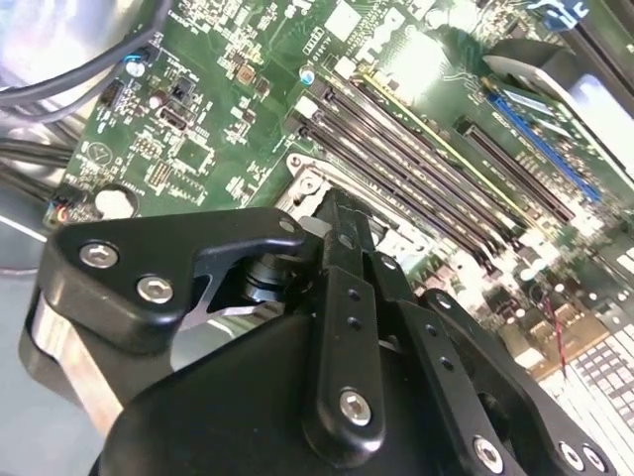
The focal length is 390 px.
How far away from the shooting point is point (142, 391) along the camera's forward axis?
6.3 cm

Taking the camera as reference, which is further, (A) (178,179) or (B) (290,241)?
(A) (178,179)

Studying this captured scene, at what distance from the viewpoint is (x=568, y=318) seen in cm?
25.6

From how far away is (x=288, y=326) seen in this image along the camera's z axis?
0.269 feet

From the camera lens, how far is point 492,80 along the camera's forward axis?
17.5 centimetres

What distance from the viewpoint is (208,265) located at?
8.8 cm

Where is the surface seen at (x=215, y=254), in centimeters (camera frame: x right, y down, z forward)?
(-2.2, 0.4, 8.8)

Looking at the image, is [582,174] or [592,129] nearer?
[592,129]

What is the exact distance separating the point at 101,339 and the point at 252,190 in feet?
0.513

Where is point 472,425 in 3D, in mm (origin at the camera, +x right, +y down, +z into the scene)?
(27, 33, 68)

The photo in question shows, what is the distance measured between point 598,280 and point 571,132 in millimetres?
156

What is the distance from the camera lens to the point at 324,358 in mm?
69

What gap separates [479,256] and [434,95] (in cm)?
10.3

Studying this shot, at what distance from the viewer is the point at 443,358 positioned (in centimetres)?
8.4

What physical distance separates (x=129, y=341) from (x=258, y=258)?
42 millimetres

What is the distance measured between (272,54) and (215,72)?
29 mm

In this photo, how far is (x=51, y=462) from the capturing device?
0.994 feet

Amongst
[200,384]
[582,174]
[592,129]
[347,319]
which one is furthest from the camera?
[582,174]

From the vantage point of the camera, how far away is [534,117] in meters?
0.164

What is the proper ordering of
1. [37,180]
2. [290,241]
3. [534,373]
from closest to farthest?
[290,241], [37,180], [534,373]

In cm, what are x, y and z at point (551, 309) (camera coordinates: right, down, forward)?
(15.5, 4.8, 25.6)

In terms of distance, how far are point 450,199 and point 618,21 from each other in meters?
0.110

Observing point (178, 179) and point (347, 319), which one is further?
point (178, 179)
